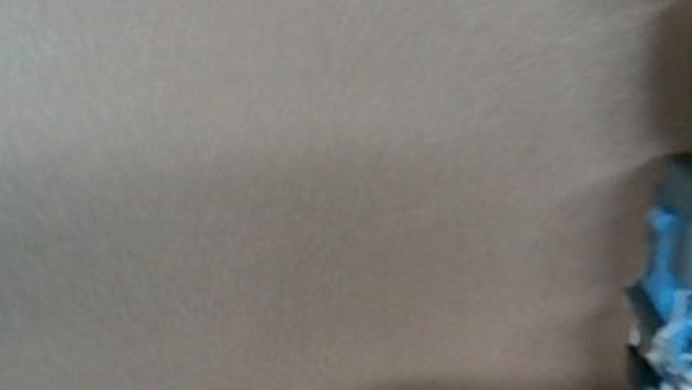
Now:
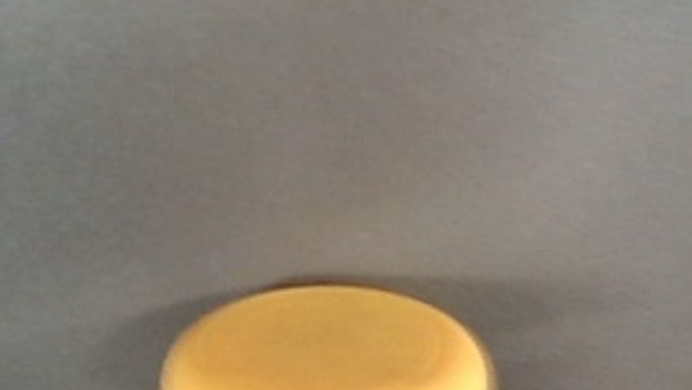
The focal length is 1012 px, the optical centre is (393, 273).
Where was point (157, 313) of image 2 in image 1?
out of view
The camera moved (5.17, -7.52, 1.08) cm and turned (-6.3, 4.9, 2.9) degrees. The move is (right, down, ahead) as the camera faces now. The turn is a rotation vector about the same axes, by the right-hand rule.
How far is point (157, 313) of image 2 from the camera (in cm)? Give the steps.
Same point in image 1: out of view, so can't triangulate
Estimated depth: about 13.9 cm
